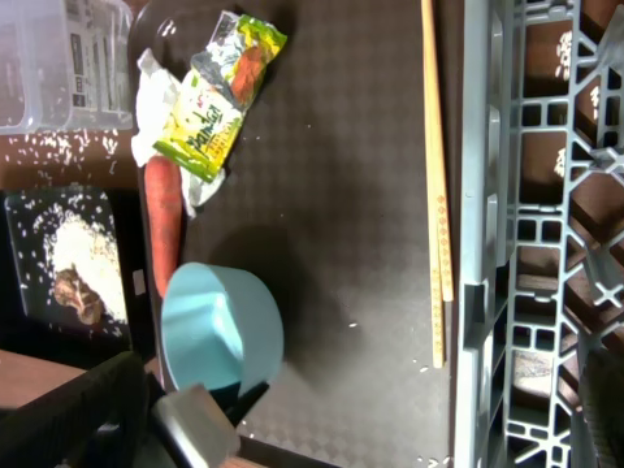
The left/right displacement of the light-blue cup @ (221, 330) relative to the tool tip is 12.5 centimeters left.
With respect to the fingers, the orange carrot @ (164, 200) is located on the left.
